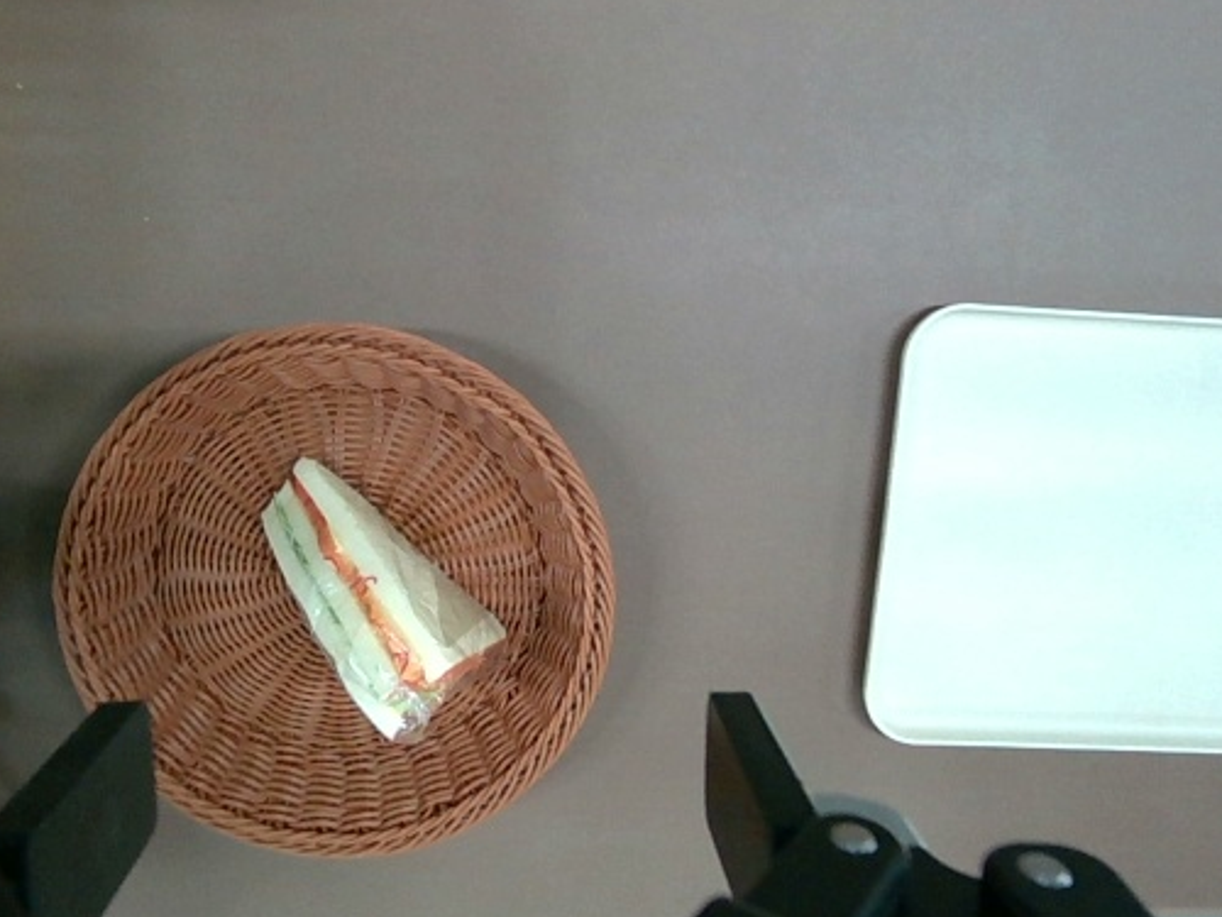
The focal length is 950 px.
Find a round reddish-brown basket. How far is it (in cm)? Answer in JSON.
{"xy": [179, 500], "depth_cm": 52.8}
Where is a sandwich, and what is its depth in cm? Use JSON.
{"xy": [377, 600], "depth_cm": 45.0}
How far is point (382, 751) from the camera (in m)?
0.549
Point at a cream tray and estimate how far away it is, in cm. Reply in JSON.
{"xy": [1108, 526], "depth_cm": 56.2}
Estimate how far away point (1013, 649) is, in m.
0.571
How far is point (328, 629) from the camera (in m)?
0.454
